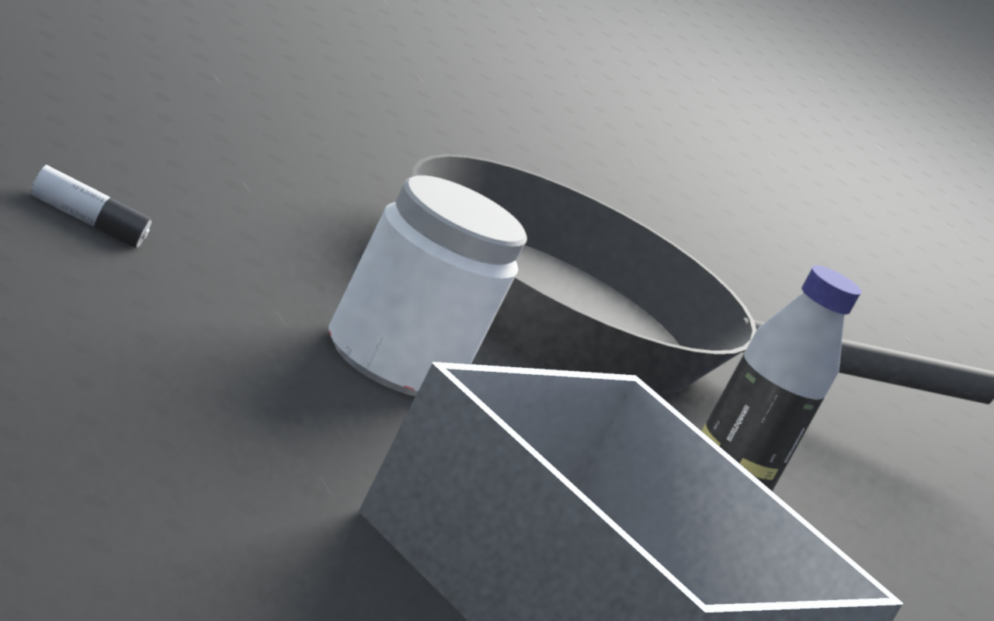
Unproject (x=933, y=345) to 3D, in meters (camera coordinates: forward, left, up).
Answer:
(1.964, -0.331, -0.026)

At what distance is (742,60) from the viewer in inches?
101.75

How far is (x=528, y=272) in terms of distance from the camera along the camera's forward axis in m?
1.668

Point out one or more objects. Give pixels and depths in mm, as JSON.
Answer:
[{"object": "pan", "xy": [640, 295], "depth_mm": 1713}, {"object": "battery", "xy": [91, 206], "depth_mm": 1404}]

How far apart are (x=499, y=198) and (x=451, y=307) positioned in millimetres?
338

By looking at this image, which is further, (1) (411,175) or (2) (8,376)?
(1) (411,175)

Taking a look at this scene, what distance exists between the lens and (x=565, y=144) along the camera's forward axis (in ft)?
6.571

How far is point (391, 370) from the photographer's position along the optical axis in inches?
54.68

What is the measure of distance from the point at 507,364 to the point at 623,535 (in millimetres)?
389

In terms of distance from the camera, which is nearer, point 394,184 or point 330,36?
point 394,184

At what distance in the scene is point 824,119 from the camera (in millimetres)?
2512

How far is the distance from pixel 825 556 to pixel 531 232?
52.9 centimetres

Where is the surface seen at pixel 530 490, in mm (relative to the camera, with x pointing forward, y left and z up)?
(1169, -15, -82)

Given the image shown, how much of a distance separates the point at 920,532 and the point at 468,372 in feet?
1.483

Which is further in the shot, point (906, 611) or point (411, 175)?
point (411, 175)

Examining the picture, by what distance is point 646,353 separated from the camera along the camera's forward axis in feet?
5.029

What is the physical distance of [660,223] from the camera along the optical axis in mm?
1924

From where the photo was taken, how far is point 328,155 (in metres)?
1.712
